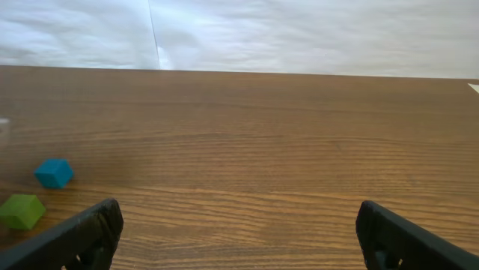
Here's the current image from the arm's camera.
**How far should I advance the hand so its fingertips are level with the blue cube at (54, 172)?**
0.168 metres

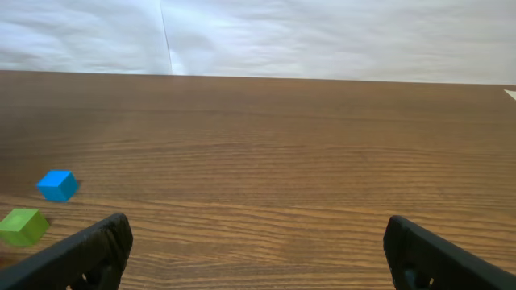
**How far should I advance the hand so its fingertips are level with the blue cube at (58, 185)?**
0.167 metres

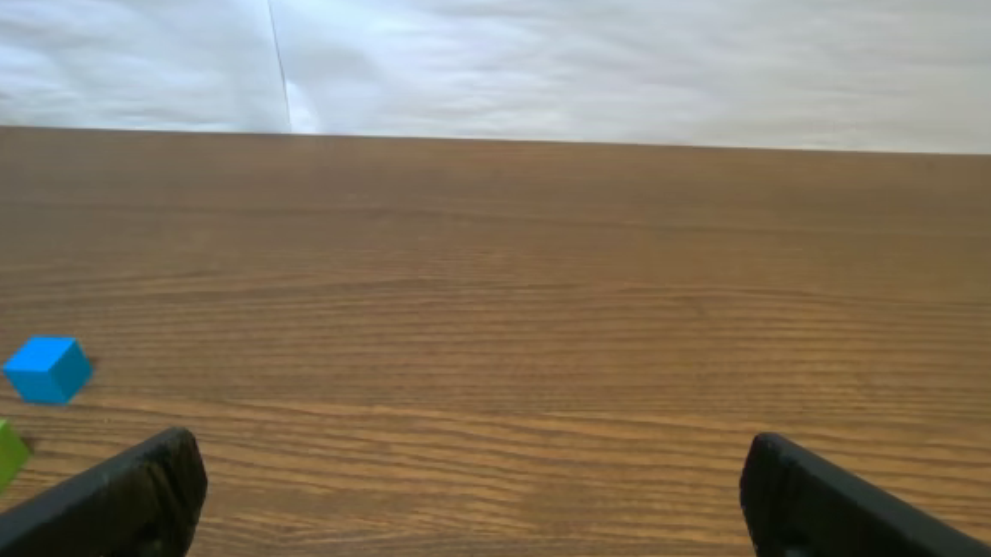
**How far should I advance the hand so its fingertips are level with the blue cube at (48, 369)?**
0.167 metres

